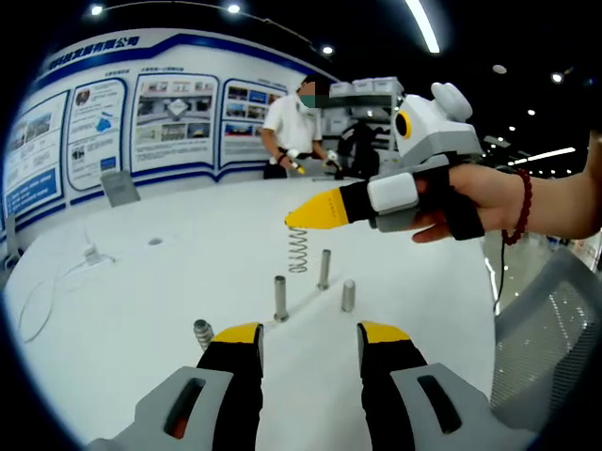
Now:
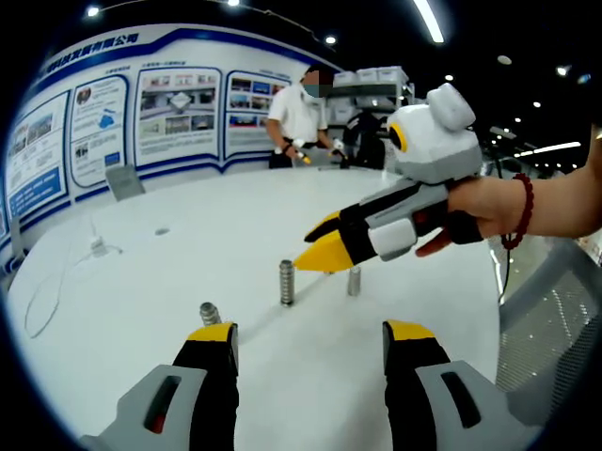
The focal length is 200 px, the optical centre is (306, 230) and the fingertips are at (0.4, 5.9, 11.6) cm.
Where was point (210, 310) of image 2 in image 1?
[204, 328]
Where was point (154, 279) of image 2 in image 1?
[148, 291]
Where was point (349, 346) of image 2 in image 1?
[340, 358]
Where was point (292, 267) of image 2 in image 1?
[284, 283]
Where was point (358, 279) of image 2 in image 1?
[352, 294]
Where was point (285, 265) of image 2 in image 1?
[279, 281]
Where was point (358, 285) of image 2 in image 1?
[352, 301]
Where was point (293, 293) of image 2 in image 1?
[286, 308]
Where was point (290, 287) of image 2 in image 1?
[283, 303]
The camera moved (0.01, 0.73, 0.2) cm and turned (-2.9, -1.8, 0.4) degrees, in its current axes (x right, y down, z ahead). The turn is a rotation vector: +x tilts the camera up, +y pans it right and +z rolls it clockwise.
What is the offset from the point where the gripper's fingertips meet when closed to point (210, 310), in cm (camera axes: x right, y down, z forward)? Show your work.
Same point in image 1: (204, 328)
Lens distortion: too large to triangulate
Depth: about 13.4 cm
Right of the camera: about -7.5 cm
Down from the camera: about 6.3 cm
Offset = (right, down, depth) - fingertips = (-7.5, 6.3, 13.4) - (0.4, 5.9, 11.6) = (-7.9, 0.4, 1.8) cm
Would the fingertips close on that exact spot? no
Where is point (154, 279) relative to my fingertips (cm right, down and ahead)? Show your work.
Same point in image 1: (148, 291)
Lens distortion: too large to triangulate
Depth: about 23.0 cm
Right of the camera: about -22.9 cm
Down from the camera: about 7.4 cm
Offset = (right, down, depth) - fingertips = (-22.9, 7.4, 23.0) - (0.4, 5.9, 11.6) = (-23.3, 1.5, 11.4) cm
Would the fingertips close on that exact spot? no
